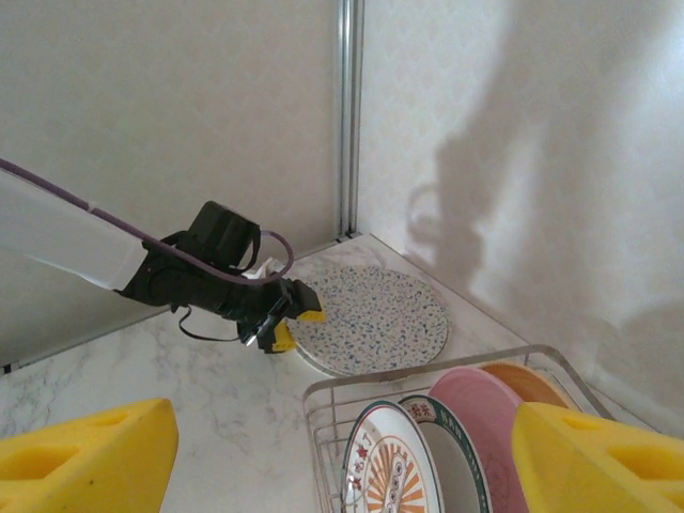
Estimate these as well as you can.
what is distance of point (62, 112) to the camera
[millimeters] 543
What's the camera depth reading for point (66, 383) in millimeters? 581
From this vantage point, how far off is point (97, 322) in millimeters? 712
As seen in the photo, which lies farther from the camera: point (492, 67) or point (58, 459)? point (492, 67)
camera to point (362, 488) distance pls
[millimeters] 414
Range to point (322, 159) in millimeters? 850
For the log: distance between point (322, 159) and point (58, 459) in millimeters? 814
